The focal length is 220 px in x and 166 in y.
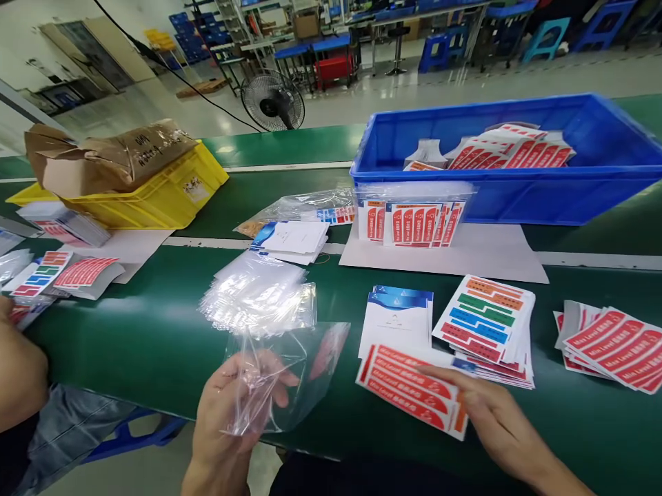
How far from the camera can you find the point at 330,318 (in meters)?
0.383

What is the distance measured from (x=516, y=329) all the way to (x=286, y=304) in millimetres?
364

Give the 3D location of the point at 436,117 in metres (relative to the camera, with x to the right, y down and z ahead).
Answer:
(0.259, -0.424, 0.543)

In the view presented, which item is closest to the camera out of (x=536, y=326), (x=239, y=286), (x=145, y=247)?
(x=536, y=326)

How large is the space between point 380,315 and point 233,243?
441mm

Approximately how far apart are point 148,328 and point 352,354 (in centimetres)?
48.4

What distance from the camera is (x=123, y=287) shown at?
557 mm

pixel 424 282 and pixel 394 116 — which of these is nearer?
pixel 424 282

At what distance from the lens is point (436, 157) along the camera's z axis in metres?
0.543

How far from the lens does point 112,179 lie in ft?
1.666

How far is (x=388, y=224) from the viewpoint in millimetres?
429

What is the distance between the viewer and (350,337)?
35.2 centimetres

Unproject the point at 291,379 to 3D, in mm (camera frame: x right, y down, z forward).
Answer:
(-37, 163, 198)

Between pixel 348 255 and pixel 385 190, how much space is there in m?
0.188

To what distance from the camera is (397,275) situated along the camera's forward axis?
0.436 meters

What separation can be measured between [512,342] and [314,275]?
33.8cm

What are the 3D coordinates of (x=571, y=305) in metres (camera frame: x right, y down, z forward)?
(0.367, 0.116, 0.324)

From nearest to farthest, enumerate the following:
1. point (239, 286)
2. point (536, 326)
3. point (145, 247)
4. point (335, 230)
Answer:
point (536, 326)
point (239, 286)
point (335, 230)
point (145, 247)

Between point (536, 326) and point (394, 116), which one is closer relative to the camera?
point (536, 326)

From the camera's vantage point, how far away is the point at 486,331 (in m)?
0.292

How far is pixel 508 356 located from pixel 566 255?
0.299 metres

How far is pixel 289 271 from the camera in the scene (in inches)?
18.45

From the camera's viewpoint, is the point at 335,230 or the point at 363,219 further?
the point at 335,230
